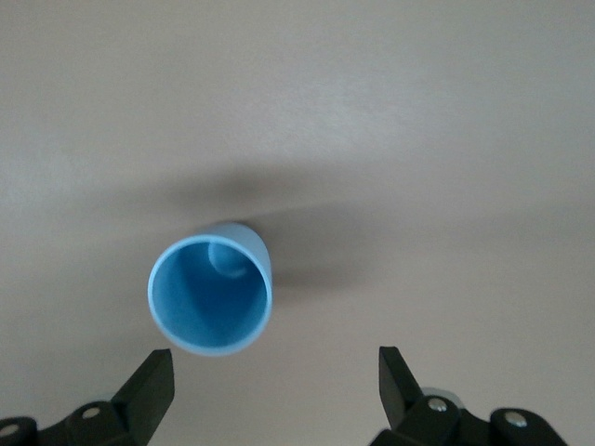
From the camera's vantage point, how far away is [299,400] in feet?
1.159

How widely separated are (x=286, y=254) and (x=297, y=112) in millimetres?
123

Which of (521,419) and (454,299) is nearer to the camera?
(521,419)

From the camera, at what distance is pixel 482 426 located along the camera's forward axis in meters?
0.102

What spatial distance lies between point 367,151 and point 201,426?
1.021 ft

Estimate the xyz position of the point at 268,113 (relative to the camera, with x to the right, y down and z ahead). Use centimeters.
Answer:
(-2.7, -9.3, 30.2)

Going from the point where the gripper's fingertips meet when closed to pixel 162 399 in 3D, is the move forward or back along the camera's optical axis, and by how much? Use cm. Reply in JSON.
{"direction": "back", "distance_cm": 2.6}

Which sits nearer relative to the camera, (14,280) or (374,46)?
(374,46)

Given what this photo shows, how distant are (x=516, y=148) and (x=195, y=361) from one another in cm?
35.1

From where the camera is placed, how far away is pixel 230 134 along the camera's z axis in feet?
1.002

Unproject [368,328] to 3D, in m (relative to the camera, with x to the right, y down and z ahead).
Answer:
(0.065, 0.098, 0.339)

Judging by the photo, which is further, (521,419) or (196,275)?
(196,275)

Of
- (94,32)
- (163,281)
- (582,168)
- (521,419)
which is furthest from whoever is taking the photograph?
(582,168)

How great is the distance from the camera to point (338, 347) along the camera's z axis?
1.125ft

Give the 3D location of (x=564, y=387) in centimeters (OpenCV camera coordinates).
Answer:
(26.2, 16.2, 35.3)

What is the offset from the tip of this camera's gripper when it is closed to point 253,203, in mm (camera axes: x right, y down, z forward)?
(-30, -78, 153)

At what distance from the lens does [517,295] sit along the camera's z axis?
334mm

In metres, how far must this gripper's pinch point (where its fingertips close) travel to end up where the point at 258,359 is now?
0.196

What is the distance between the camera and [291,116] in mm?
303

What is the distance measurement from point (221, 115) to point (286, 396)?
10.66 inches

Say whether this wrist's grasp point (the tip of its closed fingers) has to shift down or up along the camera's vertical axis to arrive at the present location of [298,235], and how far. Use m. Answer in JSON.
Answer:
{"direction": "up", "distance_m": 0.050}

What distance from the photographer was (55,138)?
0.304 meters

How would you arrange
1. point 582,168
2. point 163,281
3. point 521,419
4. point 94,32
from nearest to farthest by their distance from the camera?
point 521,419
point 163,281
point 94,32
point 582,168

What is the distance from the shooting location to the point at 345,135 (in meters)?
0.306

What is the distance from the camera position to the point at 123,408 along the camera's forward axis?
113 mm

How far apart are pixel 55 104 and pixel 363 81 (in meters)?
0.259

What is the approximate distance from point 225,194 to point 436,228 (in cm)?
19.0
